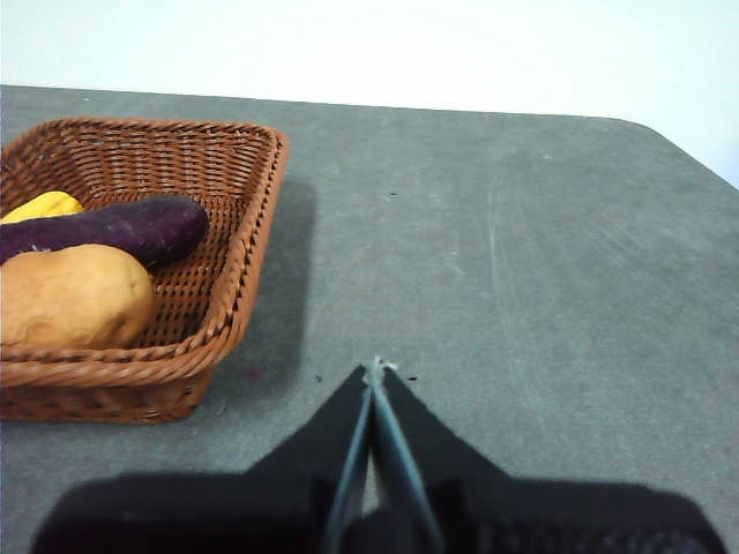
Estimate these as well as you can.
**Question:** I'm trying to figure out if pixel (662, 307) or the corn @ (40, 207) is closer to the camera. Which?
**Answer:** corn @ (40, 207)

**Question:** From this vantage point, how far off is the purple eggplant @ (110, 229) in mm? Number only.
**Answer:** 291

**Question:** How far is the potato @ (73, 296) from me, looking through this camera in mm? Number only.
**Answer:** 230

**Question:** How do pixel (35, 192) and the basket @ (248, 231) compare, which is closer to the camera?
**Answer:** basket @ (248, 231)

